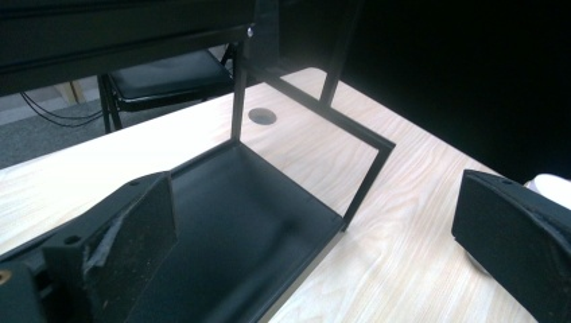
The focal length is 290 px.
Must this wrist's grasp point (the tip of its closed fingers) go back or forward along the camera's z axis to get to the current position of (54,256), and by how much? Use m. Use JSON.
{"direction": "back", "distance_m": 0.058}

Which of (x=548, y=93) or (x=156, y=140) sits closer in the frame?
(x=156, y=140)

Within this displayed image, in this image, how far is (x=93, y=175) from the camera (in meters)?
0.338

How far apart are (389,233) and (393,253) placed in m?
0.028

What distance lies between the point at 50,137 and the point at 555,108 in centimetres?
167.5

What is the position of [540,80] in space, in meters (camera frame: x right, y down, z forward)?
(0.452, -0.145, 0.515)

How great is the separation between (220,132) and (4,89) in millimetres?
276

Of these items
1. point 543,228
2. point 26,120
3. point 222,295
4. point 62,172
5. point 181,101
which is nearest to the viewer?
point 543,228

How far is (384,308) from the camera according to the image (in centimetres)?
28.6

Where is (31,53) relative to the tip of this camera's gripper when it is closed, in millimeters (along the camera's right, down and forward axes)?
(-160, -72, 58)

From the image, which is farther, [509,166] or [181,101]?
[181,101]

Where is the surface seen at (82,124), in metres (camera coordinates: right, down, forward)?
(-0.949, -0.175, 1.356)

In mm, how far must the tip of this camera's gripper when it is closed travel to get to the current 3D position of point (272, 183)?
254

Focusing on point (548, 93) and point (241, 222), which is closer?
point (241, 222)

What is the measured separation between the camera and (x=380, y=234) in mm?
354

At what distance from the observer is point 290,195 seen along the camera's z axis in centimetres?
35.6

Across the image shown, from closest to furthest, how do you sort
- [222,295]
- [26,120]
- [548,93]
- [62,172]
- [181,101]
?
[222,295], [62,172], [548,93], [181,101], [26,120]

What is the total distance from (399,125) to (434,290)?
329 millimetres

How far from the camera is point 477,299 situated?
312mm

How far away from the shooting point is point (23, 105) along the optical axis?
4.467ft

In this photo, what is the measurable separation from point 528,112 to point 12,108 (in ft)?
6.185

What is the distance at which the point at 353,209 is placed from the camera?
312 millimetres

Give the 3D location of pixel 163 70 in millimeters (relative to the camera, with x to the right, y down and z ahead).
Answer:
(-400, -299, 954)

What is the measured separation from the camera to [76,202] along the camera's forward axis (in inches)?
12.15

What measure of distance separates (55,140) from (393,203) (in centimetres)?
144.2

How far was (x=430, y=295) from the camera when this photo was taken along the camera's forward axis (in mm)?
306

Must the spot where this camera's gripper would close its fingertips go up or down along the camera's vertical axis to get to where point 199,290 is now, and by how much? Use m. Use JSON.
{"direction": "down", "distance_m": 0.107}
